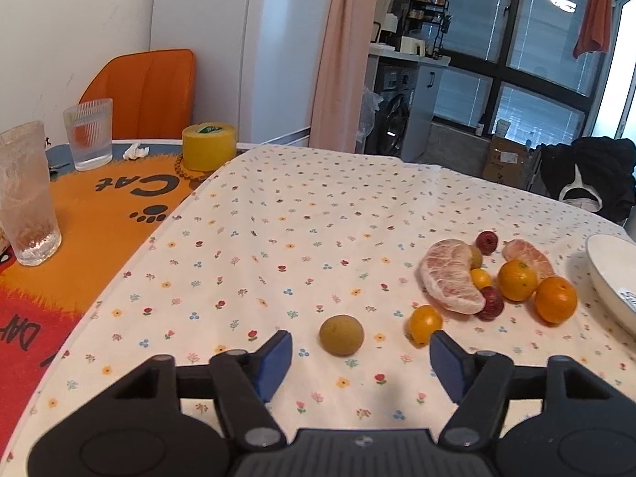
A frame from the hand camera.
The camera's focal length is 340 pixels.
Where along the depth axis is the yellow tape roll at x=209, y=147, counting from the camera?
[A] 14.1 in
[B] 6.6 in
[A]
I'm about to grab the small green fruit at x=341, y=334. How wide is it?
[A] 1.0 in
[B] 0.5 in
[A]
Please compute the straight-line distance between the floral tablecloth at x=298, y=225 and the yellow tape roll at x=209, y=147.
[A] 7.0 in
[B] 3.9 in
[A]
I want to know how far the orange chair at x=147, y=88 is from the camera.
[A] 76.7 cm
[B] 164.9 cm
[A]
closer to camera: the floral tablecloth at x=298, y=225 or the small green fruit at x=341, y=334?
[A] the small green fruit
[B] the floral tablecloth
[A]
